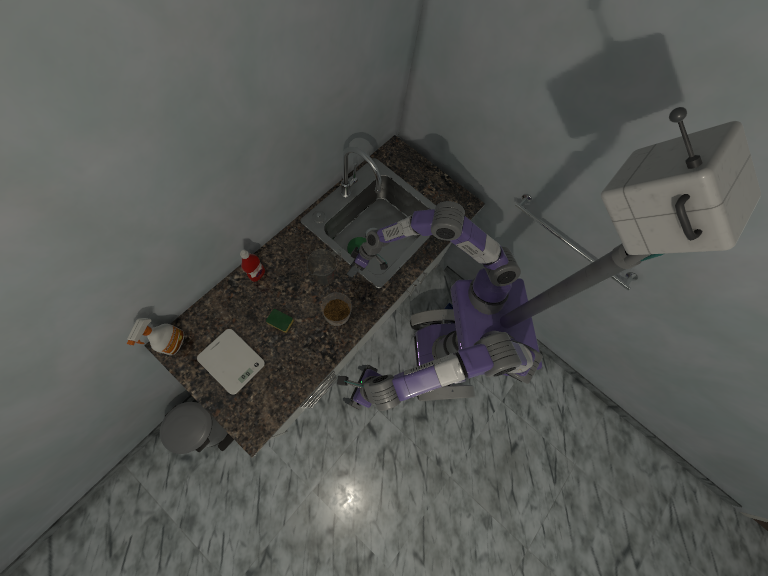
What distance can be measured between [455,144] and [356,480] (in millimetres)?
1988

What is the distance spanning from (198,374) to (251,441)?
33.6cm

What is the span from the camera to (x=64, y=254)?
0.833 meters

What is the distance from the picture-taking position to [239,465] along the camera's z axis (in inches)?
79.58

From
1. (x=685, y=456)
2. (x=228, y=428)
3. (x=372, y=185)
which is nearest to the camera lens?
(x=228, y=428)

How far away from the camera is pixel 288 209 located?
150.4 centimetres

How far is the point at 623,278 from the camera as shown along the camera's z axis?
153.5 cm

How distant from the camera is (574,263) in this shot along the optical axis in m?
1.669

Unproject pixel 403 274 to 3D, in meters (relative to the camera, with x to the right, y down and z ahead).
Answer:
(0.090, -0.062, 1.561)

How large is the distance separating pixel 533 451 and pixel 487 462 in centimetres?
32.6

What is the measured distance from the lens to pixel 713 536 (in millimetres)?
2160

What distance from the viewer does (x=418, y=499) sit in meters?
2.059

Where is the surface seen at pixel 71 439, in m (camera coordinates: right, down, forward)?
(-1.286, 0.624, 1.388)

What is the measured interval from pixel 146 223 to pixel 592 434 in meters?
2.754

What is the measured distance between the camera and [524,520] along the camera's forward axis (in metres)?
2.080

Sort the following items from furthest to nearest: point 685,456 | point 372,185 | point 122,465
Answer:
point 685,456 > point 122,465 > point 372,185

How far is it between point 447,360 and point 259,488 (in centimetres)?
178.8

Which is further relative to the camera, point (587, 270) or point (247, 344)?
point (247, 344)

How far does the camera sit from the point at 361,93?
4.421 feet

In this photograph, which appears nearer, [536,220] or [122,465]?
[536,220]

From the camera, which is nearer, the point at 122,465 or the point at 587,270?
the point at 587,270

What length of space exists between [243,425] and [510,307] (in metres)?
1.139

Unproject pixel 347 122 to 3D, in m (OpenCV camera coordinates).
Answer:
(-0.152, -0.691, 1.407)
